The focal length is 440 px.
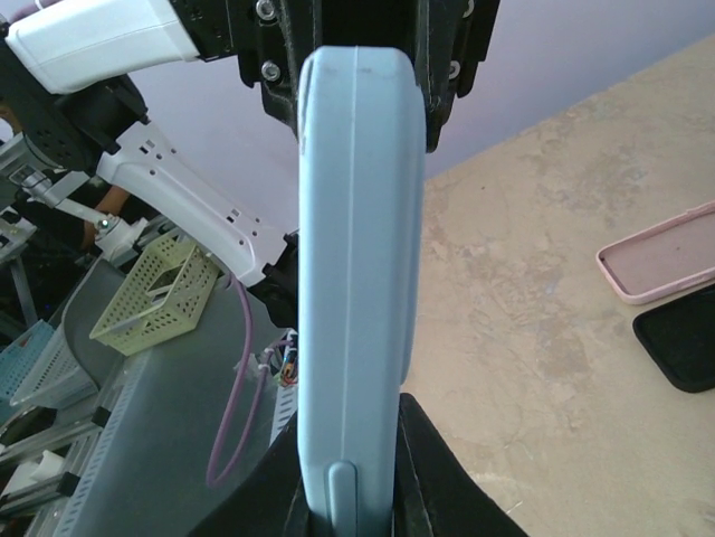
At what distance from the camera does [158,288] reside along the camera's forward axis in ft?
3.16

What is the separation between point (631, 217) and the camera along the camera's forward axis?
1.499 ft

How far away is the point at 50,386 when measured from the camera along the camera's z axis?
1011 millimetres

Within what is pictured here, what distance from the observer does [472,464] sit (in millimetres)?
371

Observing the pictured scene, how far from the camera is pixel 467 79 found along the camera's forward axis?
195 millimetres

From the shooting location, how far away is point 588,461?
32.6 centimetres

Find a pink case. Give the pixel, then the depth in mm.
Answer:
(659, 257), 408 mm

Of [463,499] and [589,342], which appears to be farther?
[589,342]

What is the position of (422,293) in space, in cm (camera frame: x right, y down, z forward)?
(8.1, 3.4, 54.9)

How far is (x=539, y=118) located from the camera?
2.334ft

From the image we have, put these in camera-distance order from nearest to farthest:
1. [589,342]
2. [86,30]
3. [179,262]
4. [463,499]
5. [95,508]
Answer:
[463,499]
[86,30]
[589,342]
[95,508]
[179,262]

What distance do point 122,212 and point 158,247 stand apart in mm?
572

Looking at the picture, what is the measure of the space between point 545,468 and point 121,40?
0.45 metres

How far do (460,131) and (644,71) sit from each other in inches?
10.54

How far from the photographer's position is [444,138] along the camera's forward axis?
2.420 ft

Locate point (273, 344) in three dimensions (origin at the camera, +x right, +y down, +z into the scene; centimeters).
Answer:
(-12.3, 11.3, 63.5)

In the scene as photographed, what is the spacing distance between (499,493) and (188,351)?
0.58 metres

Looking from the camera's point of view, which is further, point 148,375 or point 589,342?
point 148,375
